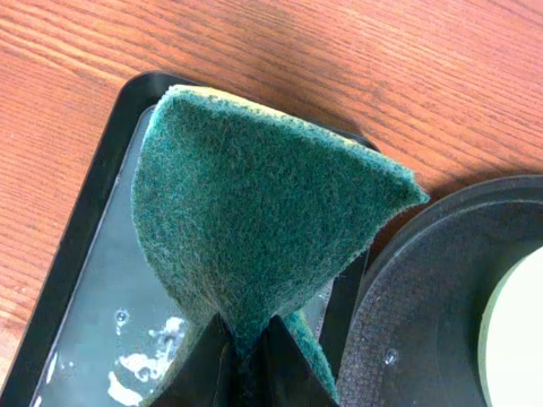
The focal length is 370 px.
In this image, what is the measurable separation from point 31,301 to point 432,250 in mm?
293

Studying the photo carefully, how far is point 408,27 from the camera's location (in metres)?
0.333

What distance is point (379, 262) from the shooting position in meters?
0.277

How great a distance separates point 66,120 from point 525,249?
0.372 m

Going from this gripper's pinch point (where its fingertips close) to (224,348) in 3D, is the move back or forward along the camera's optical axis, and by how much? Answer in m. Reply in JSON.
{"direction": "back", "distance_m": 0.021}

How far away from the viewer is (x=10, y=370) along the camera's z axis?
211mm

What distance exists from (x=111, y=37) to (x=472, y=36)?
1.033 feet

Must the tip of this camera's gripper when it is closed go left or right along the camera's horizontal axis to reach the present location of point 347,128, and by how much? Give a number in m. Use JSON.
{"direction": "right", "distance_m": 0.069}

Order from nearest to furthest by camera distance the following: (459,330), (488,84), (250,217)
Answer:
(250,217) → (459,330) → (488,84)

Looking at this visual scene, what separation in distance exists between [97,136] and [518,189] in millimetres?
336

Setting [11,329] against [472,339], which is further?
[472,339]

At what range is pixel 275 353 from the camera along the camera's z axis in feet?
0.235

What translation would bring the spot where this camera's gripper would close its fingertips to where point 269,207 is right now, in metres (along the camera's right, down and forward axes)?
(0.007, -0.033, -0.016)

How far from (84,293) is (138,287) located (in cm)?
3.7

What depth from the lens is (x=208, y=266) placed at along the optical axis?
0.278 ft

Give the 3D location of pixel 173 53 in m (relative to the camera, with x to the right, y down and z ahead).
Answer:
(-0.079, -0.121, 0.291)

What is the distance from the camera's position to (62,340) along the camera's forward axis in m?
0.235

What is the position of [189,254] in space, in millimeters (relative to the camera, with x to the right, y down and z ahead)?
(-20, 12, 87)

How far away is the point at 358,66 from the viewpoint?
317mm

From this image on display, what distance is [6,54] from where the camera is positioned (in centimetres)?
26.8

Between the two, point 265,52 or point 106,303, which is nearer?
point 106,303

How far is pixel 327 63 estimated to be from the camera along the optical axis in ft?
1.026

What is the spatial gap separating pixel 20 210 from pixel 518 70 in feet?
1.412

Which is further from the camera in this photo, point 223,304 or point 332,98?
point 332,98

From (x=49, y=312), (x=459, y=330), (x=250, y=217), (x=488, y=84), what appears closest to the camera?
(x=250, y=217)

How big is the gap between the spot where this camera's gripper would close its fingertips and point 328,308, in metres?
0.175

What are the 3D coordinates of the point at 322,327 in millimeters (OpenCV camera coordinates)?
(35, 86, 258)
